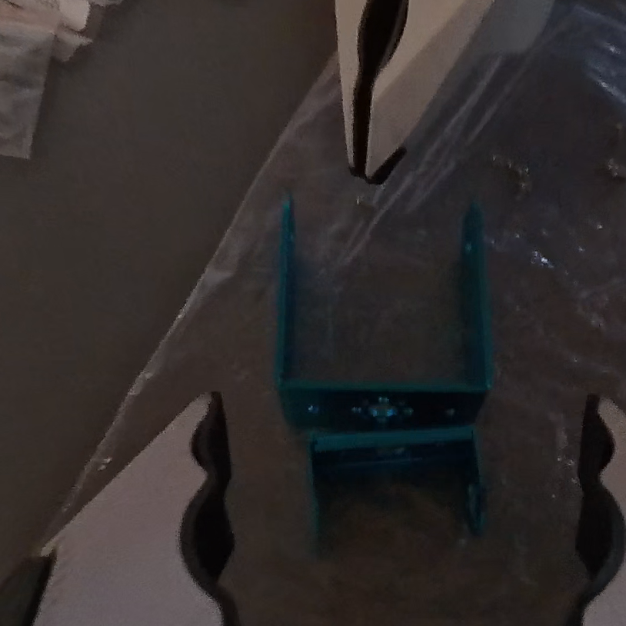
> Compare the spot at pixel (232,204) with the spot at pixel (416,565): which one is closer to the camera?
The spot at pixel (416,565)
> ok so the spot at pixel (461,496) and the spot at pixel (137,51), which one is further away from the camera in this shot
The spot at pixel (137,51)
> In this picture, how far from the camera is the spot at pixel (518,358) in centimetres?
18.4 centimetres
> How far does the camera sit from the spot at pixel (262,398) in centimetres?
18.2 centimetres
